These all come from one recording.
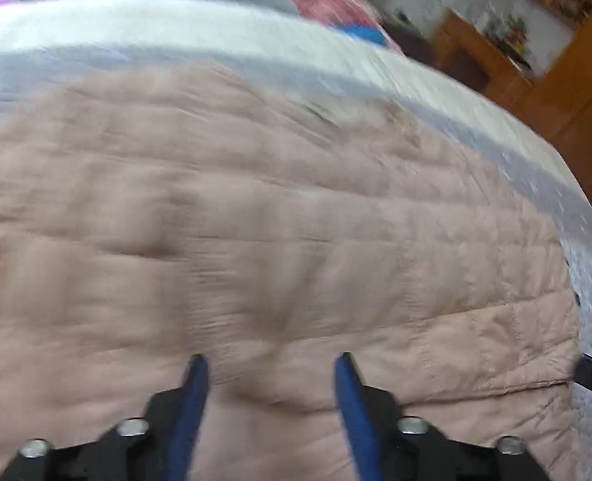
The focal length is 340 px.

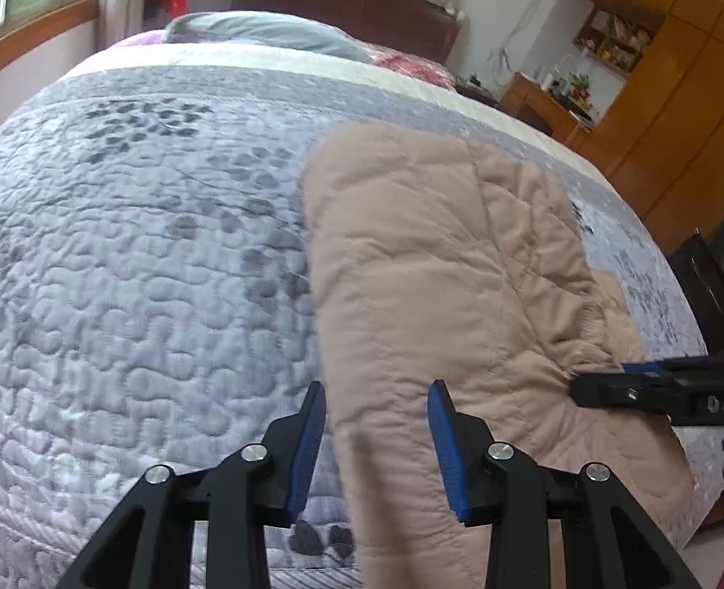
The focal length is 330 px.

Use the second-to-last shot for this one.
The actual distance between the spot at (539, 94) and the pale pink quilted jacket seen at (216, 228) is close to 222.7 centimeters.
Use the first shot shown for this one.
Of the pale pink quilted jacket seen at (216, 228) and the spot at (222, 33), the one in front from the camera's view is the pale pink quilted jacket seen at (216, 228).
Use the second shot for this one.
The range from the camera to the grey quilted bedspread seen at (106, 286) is 17.9 centimeters.
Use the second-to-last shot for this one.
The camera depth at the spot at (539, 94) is 154.3 centimeters.
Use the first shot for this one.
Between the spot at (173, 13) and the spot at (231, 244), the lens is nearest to the spot at (231, 244).
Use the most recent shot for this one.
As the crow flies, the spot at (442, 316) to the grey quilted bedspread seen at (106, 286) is 21.5 centimeters.
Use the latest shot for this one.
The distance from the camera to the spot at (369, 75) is 57.1 centimeters.
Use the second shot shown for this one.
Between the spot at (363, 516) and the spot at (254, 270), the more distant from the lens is the spot at (254, 270).
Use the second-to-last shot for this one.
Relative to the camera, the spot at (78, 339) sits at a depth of 13.8 centimeters.
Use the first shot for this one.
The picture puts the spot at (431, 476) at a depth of 5.6 centimeters.
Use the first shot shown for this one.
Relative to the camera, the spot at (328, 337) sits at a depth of 17.3 centimeters.
